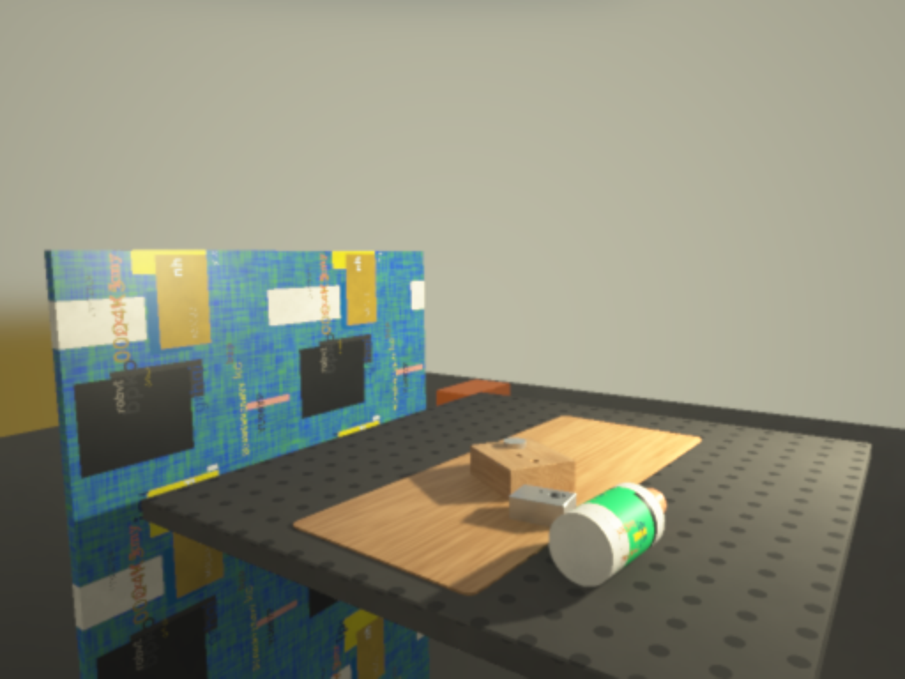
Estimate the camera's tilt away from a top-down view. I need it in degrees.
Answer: about 83 degrees
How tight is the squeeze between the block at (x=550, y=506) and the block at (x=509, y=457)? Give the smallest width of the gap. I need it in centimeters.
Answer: about 1.5 centimeters
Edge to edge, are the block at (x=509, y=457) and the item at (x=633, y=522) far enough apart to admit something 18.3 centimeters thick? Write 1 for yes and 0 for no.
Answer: 0
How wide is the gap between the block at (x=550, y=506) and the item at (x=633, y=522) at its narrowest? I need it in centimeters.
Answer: about 3.8 centimeters
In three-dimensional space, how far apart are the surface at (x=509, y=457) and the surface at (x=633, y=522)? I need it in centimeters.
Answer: about 24.1 centimeters
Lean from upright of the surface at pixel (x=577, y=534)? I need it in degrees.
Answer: about 0 degrees
